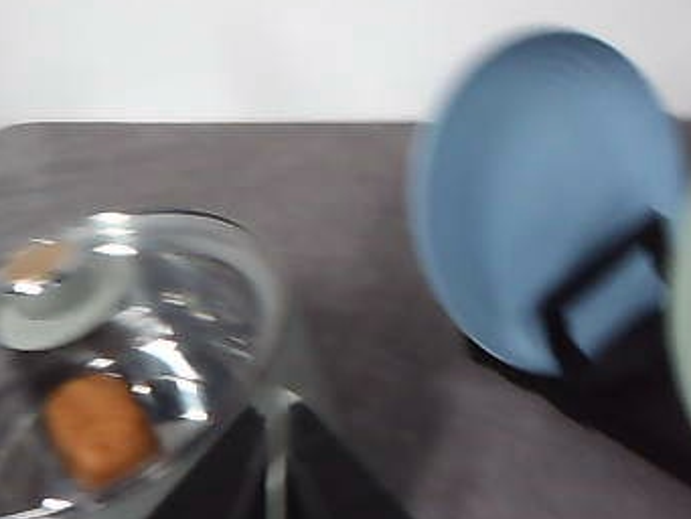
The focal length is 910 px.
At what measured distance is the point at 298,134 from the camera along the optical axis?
0.92 meters

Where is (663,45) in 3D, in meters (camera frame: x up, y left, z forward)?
(0.172, -0.254, 0.754)

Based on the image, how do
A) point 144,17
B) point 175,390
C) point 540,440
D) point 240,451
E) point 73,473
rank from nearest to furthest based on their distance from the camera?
point 240,451 → point 73,473 → point 540,440 → point 175,390 → point 144,17

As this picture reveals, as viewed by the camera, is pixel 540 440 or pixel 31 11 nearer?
pixel 540 440

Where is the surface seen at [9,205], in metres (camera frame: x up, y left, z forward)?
(0.057, 0.358, 0.950)

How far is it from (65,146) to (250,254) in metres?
0.59

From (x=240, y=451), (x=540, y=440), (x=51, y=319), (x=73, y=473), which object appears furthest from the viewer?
(x=540, y=440)

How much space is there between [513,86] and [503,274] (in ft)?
0.37

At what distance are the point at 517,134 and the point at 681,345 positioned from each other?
19.3 cm

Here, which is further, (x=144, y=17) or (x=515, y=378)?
(x=144, y=17)

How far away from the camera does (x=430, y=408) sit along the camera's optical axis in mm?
586

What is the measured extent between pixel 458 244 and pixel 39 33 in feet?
2.26

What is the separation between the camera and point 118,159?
0.98 m

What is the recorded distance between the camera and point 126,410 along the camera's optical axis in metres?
0.51

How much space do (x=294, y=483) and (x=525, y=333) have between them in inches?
18.35

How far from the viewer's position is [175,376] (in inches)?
23.32

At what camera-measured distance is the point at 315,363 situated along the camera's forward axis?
496 millimetres

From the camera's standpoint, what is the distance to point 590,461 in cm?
52.9

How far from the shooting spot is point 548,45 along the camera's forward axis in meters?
0.55

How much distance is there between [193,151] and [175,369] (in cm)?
40.3

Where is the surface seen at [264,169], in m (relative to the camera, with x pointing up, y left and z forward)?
(0.087, 0.078, 0.879)

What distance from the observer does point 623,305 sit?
579 mm
